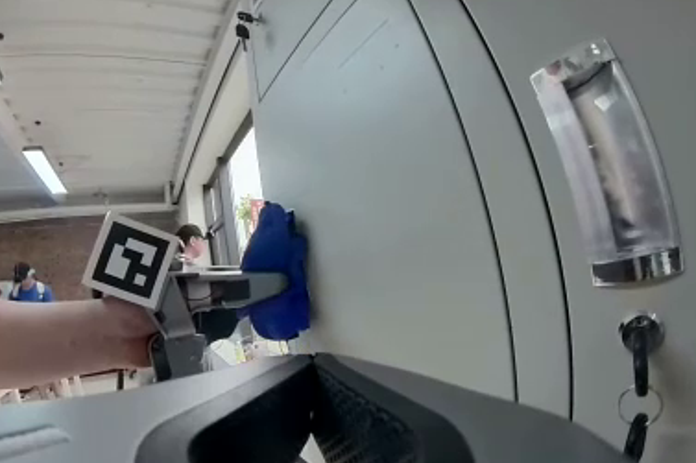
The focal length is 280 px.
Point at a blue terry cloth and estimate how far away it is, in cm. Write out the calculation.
Location: (276, 248)
Edges: (273, 203), (277, 340)
Size in the image = √((277 − 273)² + (340 − 203)²) = 137 px
Physical size ≈ 14.9 cm
Depth = focal length × physical size / size in the image = 280 × 14.9 / 137 = 30.5 cm
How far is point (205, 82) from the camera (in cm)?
211.8
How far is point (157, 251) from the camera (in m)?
0.215
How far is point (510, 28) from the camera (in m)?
0.112
